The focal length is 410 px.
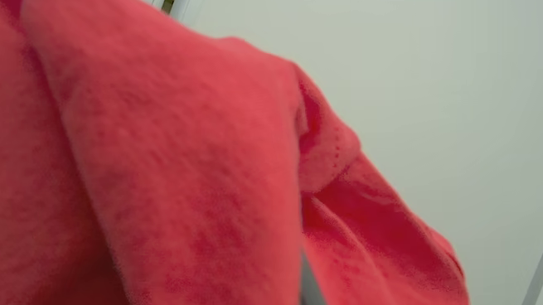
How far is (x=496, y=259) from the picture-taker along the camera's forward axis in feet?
3.250

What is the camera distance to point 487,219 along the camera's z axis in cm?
94.1

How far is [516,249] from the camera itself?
40.27 inches

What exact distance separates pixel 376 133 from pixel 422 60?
157mm

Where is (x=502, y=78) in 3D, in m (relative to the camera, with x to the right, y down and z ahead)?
(0.477, -0.153, 0.871)

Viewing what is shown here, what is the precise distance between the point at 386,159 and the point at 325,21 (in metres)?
0.275

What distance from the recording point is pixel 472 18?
2.601 ft

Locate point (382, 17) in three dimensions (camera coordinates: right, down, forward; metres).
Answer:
(0.183, -0.224, 0.693)

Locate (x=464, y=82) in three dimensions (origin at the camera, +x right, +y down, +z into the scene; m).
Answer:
(0.374, -0.136, 0.818)

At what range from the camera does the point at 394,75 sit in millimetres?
729

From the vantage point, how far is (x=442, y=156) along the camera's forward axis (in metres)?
0.829

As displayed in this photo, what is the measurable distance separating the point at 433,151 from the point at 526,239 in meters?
0.448

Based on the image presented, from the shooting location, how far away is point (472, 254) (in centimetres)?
93.8

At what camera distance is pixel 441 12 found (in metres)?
0.751

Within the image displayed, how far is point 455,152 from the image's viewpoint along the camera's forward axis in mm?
846
